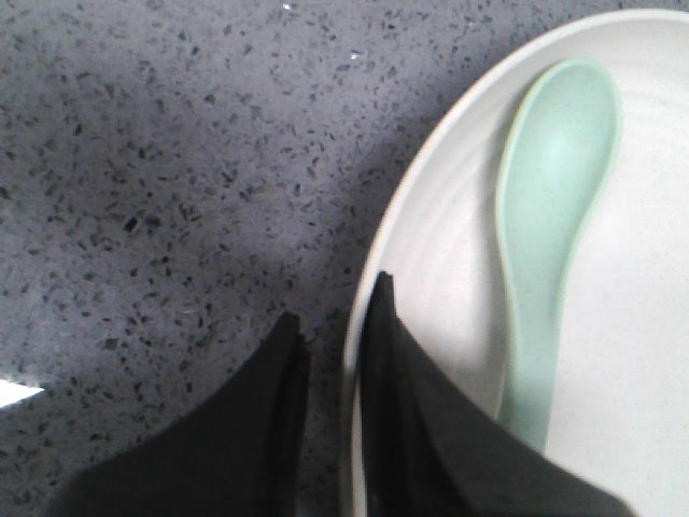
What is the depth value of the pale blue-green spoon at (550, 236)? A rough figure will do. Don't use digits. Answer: Six inches.
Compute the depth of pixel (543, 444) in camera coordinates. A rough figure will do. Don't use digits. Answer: Six inches.
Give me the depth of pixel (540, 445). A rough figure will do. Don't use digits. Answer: Six inches.
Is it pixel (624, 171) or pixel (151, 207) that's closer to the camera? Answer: Pixel (151, 207).
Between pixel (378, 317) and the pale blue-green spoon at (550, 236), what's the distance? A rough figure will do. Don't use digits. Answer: Three inches.
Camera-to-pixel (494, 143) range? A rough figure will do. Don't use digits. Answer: Six inches.
